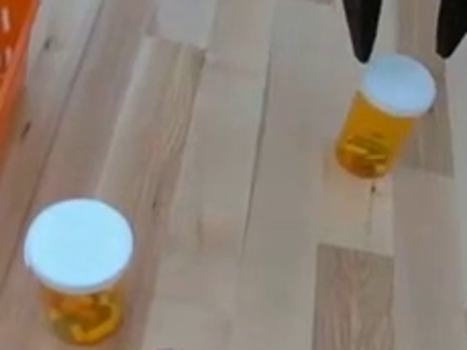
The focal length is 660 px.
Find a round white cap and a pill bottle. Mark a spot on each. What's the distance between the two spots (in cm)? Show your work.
Round white cap: pixel (398, 86), depth ≈ 37.7 cm
Pill bottle: pixel (82, 237), depth ≈ 28.4 cm
Difference across the image ≈ 17.8 cm
Depth difference = 37.7 - 28.4 = 9.3 cm
Distance = √(difference across the image² + depth difference²) = √(17.8² + 9.3²) = 20.1 cm
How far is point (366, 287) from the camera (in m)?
0.379
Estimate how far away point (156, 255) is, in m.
0.363
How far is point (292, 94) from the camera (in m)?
0.451
